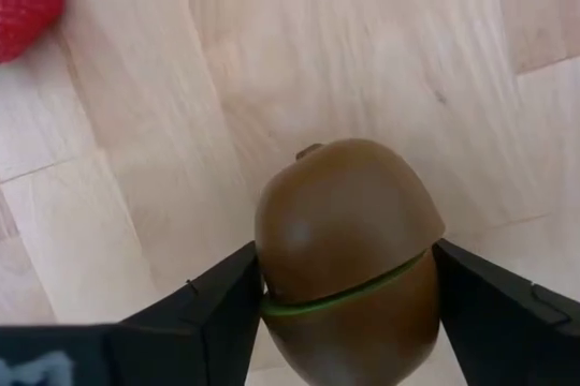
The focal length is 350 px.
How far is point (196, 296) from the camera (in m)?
0.069
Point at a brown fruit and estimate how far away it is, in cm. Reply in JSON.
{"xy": [346, 257], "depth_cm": 8.1}
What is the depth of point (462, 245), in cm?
11.9
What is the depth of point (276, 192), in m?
0.091
